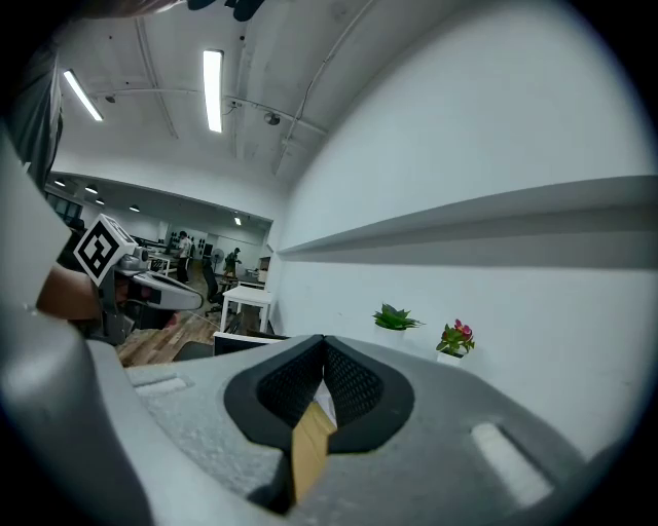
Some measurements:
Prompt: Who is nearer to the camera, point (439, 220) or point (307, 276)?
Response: point (439, 220)

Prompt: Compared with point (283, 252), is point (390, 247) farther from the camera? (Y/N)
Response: N

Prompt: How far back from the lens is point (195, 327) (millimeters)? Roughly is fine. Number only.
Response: 1857

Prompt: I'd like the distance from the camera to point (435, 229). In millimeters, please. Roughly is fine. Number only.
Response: 558

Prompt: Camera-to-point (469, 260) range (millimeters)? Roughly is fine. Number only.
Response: 426

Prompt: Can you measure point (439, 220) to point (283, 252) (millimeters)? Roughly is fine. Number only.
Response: 2392

